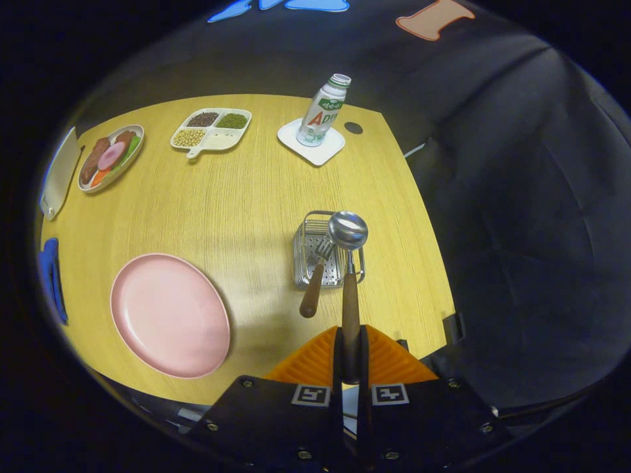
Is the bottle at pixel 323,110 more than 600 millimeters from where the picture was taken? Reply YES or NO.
NO.

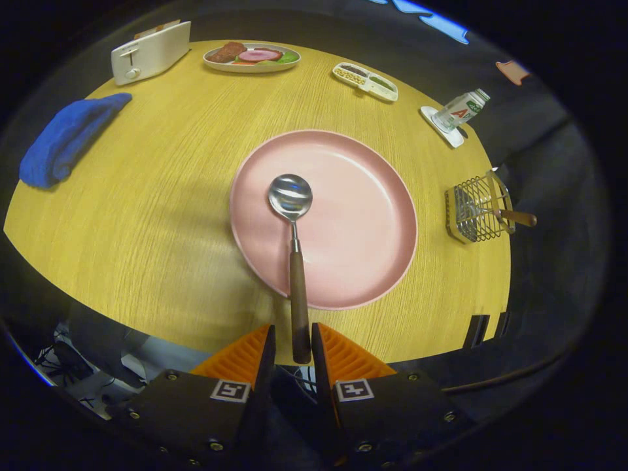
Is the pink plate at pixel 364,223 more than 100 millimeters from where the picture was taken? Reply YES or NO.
YES.

